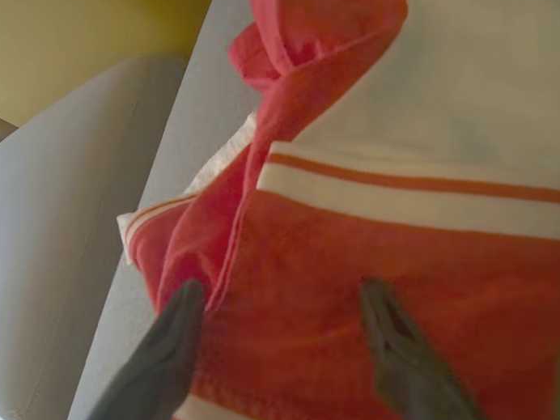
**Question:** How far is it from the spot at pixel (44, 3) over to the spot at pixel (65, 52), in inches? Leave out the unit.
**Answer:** 5.0

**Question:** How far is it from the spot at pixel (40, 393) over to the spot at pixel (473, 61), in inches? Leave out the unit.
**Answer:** 20.6

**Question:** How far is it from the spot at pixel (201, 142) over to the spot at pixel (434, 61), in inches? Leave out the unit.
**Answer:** 7.2

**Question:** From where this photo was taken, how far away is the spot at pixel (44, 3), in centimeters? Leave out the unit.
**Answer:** 60.7

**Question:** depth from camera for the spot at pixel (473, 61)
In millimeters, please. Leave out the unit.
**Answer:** 156

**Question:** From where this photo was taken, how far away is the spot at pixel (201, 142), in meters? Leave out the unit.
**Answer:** 0.299

